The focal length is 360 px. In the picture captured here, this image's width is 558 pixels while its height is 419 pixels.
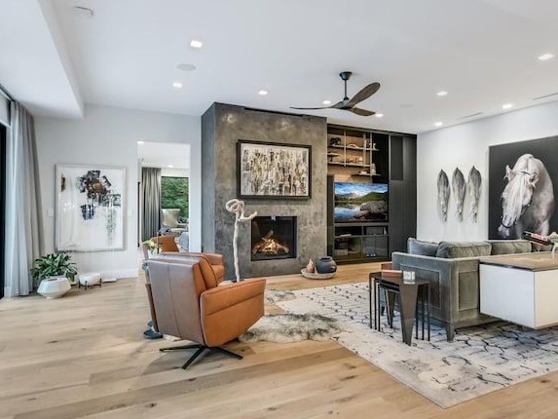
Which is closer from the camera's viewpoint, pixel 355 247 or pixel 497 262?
pixel 497 262

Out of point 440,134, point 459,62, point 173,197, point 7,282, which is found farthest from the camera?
point 173,197

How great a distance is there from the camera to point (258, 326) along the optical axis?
374 centimetres

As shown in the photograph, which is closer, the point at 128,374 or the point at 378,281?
the point at 128,374

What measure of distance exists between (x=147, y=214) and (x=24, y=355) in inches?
379

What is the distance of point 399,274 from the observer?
3453 mm

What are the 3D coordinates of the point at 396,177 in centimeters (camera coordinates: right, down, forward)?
(284, -76, 854)

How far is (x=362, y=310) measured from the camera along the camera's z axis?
4.38 m

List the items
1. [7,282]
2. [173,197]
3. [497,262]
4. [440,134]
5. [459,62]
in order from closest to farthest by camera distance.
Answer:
[497,262]
[459,62]
[7,282]
[440,134]
[173,197]

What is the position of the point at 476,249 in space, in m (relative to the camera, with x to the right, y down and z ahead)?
(2.00, 0.41, 3.57)

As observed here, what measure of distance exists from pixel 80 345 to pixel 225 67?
136 inches

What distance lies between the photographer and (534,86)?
509 centimetres

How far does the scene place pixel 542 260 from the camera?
10.9ft

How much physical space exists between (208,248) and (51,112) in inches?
129

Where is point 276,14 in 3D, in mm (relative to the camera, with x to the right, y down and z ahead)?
(-25, -1762, 3213)

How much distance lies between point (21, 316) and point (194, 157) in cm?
372

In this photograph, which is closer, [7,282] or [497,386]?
[497,386]

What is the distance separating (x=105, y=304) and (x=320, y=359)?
314 centimetres

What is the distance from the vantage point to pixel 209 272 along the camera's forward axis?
9.53 feet

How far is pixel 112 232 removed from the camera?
631cm

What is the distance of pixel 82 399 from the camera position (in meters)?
2.41

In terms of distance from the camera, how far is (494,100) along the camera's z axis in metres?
5.84

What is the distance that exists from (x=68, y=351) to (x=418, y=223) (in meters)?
7.65
